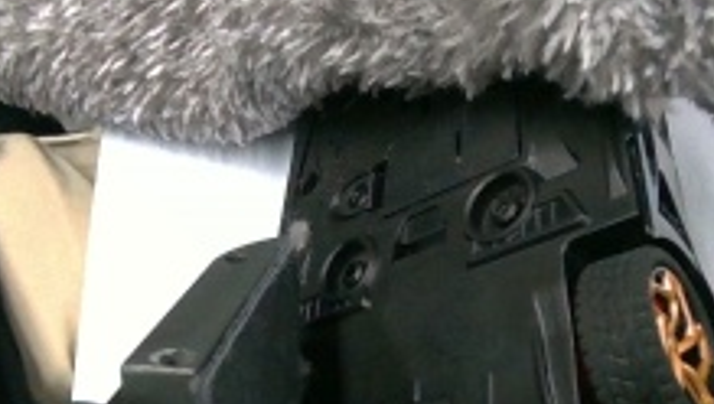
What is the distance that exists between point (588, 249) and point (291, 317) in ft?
0.130

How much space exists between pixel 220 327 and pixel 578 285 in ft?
0.148

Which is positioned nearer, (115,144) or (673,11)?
(673,11)

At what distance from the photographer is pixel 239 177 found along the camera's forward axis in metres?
0.166

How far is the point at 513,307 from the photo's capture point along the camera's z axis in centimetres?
8.7

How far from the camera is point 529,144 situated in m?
0.105

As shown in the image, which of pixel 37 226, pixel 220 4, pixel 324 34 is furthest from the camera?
pixel 37 226

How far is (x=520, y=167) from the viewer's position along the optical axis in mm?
103

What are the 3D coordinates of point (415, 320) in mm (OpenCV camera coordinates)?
(7, 15, 87)

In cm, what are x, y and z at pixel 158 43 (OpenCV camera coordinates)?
(-4.4, -3.5, 16.7)

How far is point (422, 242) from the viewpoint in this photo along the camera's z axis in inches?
3.67

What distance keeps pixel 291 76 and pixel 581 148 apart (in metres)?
0.062

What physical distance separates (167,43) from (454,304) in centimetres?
10.8

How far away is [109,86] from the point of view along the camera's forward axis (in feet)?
0.565

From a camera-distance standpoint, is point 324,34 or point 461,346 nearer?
point 461,346

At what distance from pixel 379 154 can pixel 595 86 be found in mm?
41

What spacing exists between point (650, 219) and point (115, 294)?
114 mm

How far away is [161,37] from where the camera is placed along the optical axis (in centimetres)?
16.7

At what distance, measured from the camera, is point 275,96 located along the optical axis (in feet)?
0.483

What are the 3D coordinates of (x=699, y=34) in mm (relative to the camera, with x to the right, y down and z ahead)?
(41, -20, 82)

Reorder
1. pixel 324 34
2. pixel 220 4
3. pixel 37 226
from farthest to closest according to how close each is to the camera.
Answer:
pixel 37 226, pixel 220 4, pixel 324 34

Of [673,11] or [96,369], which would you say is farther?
[96,369]

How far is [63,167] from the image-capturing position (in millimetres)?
314
